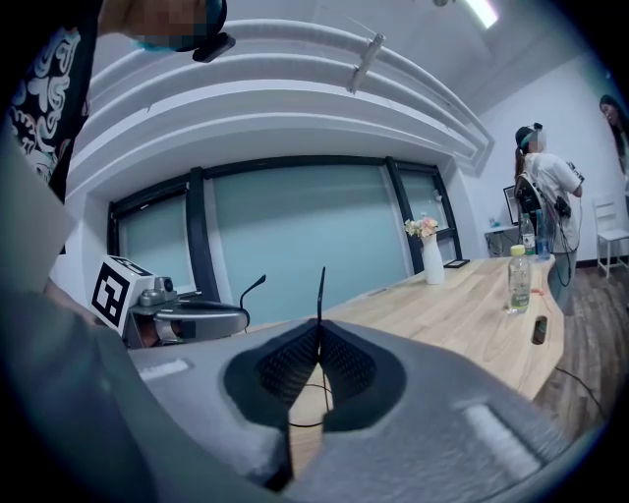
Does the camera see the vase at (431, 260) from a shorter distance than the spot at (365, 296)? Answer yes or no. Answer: yes
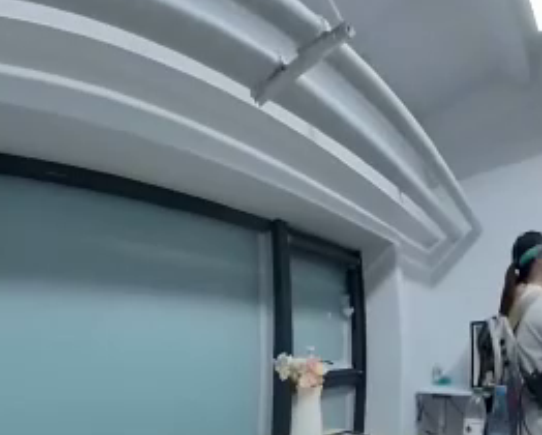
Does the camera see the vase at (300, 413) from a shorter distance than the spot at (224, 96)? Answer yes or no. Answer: yes
